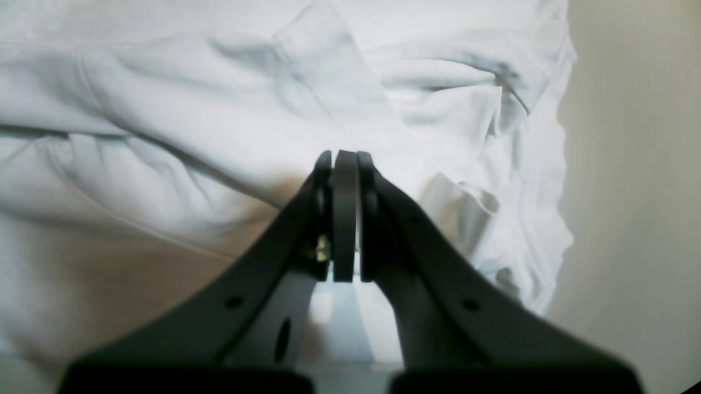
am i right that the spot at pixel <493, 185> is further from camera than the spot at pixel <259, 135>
yes

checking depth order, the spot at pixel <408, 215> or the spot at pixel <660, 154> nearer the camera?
spot at pixel <408, 215>

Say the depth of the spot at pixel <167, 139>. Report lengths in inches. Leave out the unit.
5.6

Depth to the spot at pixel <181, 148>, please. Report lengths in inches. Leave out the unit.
5.7

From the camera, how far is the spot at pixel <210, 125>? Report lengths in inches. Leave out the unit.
5.8

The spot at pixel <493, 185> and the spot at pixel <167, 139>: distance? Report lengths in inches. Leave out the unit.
7.6

